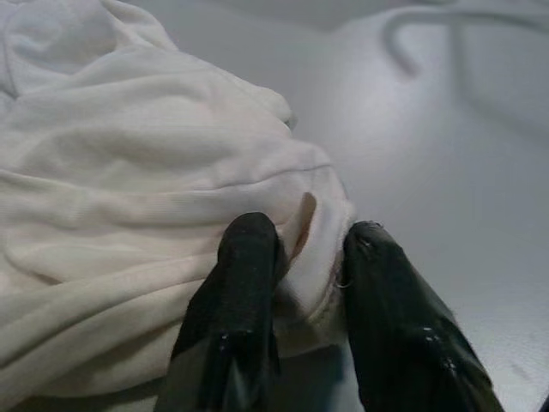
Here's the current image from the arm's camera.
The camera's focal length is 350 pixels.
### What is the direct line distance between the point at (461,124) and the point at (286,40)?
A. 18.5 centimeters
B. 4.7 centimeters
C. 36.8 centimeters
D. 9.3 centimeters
D.

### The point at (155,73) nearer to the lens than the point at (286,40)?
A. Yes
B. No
A.

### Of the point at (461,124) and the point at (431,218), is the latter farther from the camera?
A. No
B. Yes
A.

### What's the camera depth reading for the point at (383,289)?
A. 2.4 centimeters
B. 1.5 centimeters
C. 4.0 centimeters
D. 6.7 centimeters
D.

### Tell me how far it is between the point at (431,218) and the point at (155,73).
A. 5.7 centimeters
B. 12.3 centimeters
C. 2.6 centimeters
B.

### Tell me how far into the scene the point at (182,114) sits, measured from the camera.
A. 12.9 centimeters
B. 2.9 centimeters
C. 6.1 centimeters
A.

